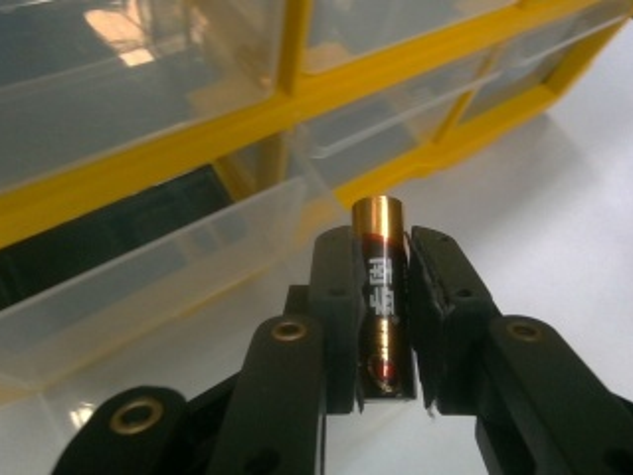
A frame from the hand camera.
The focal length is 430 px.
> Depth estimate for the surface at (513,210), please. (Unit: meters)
0.285 m
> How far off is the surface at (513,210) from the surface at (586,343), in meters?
0.095 m
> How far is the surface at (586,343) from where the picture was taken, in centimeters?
25.1 cm
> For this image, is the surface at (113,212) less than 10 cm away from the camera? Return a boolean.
false
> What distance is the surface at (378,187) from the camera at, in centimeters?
24.8 cm
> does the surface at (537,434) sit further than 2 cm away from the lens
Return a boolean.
true
